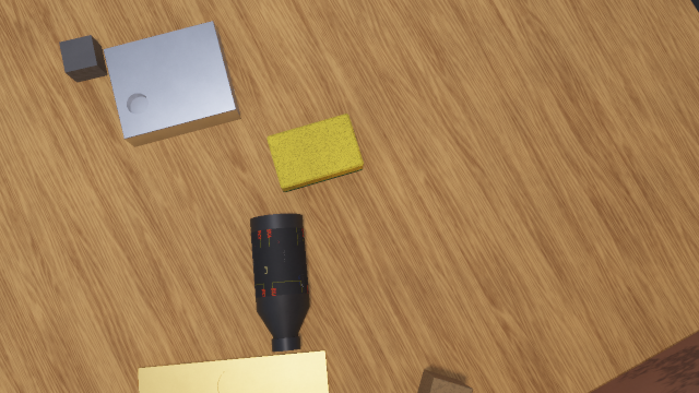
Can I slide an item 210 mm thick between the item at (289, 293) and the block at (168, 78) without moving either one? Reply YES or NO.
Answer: NO.
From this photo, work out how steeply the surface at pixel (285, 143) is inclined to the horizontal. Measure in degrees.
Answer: 0
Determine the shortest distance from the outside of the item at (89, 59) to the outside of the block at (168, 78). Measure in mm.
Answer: 11
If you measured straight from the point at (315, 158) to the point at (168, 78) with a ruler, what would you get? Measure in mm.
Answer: 182
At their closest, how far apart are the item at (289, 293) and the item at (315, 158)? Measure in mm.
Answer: 31
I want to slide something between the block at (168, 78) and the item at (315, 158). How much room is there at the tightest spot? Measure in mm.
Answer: 43
